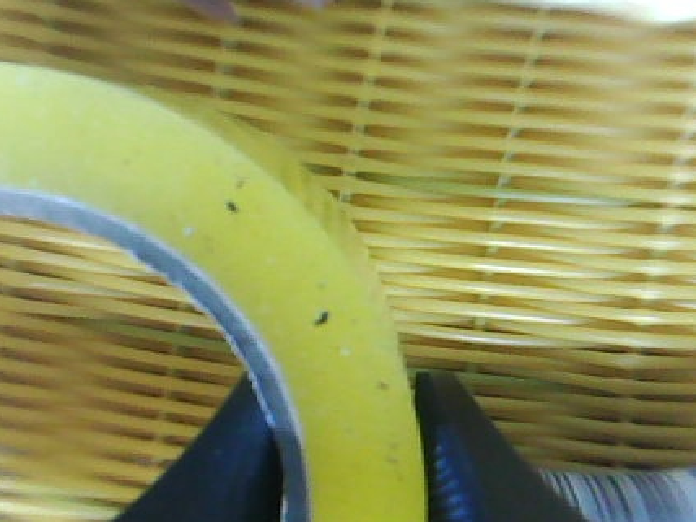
Prompt: So how far away from us is the point at (576,75) in this picture (meters)? Format: JSON
Response: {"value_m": 0.163}

Prompt: Say the depth of the point at (578,293). Measure in meters. Format: JSON
Response: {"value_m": 0.169}

Prompt: Checking: how far is the point at (382,69) from my camera right now (meters)? Format: JSON
Response: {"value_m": 0.165}

Prompt: From where this photo was taken, how far away is the point at (69,25) (meters)? Format: JSON
Response: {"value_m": 0.165}

Prompt: From the camera's viewpoint, is the point at (662,381) closer in than the point at (295,449)? Format: JSON
Response: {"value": false}

